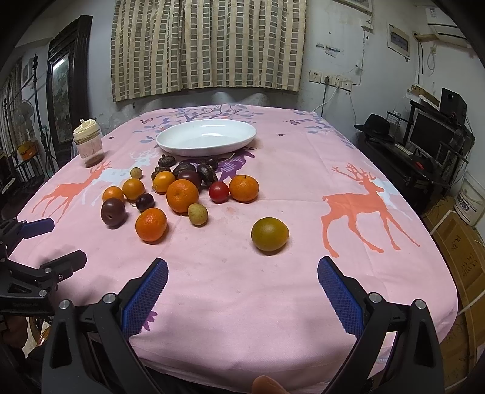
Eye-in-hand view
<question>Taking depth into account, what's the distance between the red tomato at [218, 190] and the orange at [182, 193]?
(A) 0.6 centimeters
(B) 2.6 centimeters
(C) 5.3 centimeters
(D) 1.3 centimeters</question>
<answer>C</answer>
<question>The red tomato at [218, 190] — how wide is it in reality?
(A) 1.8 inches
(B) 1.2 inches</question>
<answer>B</answer>
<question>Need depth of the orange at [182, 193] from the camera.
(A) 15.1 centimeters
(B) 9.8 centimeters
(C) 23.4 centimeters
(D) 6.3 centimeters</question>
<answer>C</answer>
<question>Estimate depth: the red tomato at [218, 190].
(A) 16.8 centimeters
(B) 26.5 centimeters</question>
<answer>B</answer>
